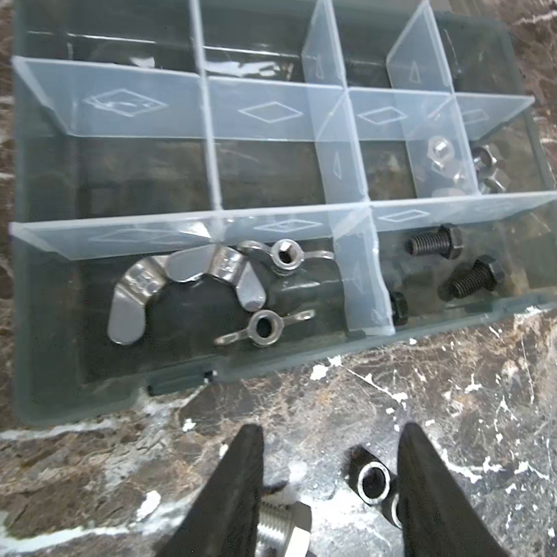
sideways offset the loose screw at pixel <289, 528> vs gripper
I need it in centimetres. left: 1.9 cm
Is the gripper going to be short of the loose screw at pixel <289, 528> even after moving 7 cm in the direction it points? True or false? false
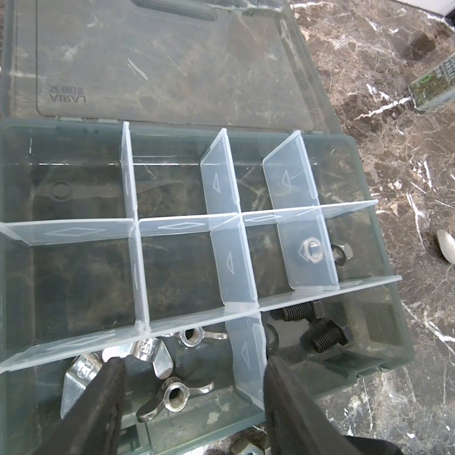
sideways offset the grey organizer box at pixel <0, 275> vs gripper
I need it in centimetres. left: 10.2 cm
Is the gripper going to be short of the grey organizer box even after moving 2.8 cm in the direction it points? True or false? true
